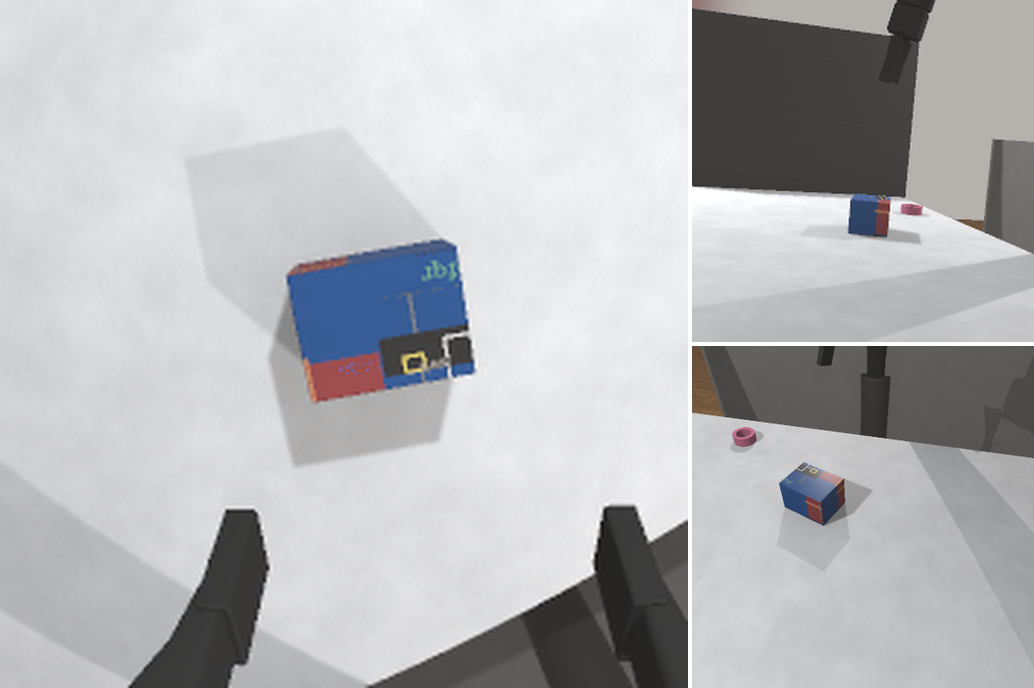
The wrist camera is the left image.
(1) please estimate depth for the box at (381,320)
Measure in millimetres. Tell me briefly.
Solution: Along the camera's viewing axis, the box at (381,320) is 351 millimetres out.
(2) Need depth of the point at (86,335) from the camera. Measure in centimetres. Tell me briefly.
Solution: The camera sees the point at (86,335) at a depth of 41.6 centimetres.
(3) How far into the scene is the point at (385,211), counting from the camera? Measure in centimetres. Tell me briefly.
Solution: From the viewpoint of this photo, the point at (385,211) is 39.7 centimetres away.
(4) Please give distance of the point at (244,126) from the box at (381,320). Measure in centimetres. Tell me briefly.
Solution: The box at (381,320) lies at a distance from the point at (244,126) of about 14.2 centimetres.
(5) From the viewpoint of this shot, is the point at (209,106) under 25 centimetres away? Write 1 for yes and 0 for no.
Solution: 0
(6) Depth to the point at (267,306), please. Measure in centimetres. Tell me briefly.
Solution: The estimated depth of the point at (267,306) from the camera is 41.0 centimetres.
